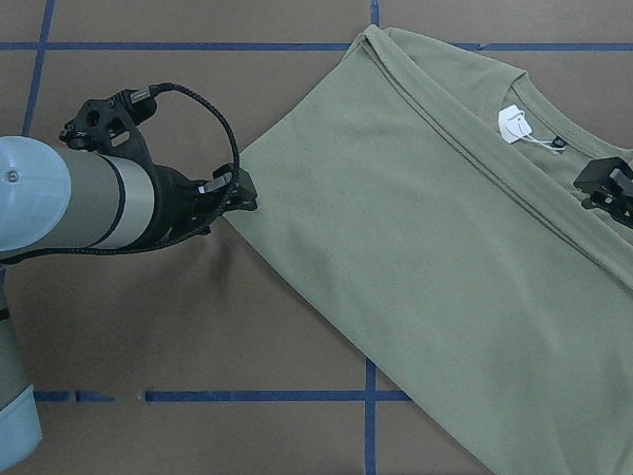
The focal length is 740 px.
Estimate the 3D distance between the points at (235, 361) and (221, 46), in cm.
37.0
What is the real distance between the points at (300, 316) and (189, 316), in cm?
11.8
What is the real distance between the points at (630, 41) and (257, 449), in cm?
62.6
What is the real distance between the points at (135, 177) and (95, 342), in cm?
27.3
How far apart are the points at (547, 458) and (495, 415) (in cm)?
6.2
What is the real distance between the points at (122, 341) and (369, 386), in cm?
26.3
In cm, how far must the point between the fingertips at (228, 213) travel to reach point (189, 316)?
11.6
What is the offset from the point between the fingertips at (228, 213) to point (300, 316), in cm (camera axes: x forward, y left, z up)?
-0.6, -7.8, -10.8
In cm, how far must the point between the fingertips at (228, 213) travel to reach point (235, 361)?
15.4
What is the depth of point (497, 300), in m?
0.785
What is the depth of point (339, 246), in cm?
79.6
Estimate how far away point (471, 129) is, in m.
0.850
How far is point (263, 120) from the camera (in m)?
0.865
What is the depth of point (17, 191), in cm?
47.6
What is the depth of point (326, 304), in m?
0.780
